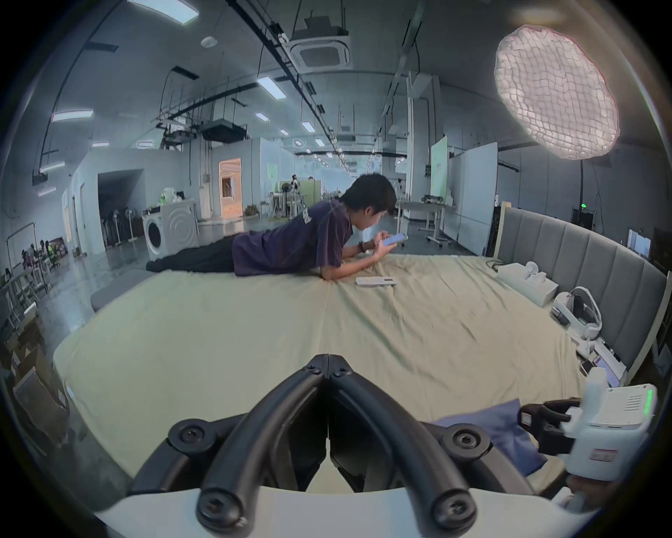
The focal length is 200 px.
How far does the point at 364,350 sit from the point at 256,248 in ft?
2.032

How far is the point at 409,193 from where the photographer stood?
554.4 centimetres

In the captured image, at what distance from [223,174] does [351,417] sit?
8.582 metres

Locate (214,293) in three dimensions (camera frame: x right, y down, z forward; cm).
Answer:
(-43.3, 8.5, 62.2)

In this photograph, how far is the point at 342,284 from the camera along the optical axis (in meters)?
0.721

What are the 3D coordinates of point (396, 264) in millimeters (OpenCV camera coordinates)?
(287, -24, 922)

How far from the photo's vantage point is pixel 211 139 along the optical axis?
5.172 meters

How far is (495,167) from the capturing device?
77.08 inches

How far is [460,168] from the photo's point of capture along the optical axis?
3050 millimetres

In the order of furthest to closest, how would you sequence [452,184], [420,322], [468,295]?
1. [452,184]
2. [468,295]
3. [420,322]

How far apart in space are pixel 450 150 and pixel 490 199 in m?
2.251

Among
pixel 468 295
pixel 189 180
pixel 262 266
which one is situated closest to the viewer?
pixel 468 295

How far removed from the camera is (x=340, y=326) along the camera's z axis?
490 mm

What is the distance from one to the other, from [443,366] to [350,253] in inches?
28.39

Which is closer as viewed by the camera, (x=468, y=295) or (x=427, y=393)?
(x=427, y=393)

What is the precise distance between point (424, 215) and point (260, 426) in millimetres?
6313

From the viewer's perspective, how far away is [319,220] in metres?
0.720

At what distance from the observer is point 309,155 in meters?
6.562

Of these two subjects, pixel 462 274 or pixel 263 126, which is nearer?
pixel 462 274

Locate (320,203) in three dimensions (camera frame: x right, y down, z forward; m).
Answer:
(-0.061, -0.262, 0.752)

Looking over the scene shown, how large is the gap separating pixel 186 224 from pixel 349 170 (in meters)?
5.841

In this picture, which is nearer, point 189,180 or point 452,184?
point 452,184

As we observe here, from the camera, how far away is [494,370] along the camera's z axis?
1.033ft
